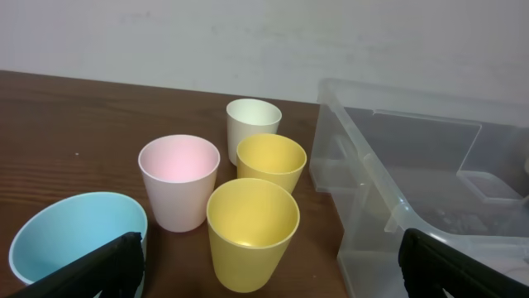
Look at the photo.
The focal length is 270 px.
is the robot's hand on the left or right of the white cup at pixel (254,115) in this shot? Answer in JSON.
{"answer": "right"}
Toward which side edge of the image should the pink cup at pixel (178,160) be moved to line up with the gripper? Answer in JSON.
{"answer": "right"}
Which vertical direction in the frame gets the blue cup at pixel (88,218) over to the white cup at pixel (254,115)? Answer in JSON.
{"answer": "up"}
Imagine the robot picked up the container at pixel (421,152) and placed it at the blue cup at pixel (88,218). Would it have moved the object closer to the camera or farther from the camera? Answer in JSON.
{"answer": "closer"}
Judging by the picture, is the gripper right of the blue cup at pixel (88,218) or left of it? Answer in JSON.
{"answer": "right"}
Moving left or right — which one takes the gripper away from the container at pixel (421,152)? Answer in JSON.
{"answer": "left"}
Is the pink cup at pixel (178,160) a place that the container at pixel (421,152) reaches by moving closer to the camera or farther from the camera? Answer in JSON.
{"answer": "closer"}
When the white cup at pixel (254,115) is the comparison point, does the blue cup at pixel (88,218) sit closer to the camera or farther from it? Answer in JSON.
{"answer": "closer"}
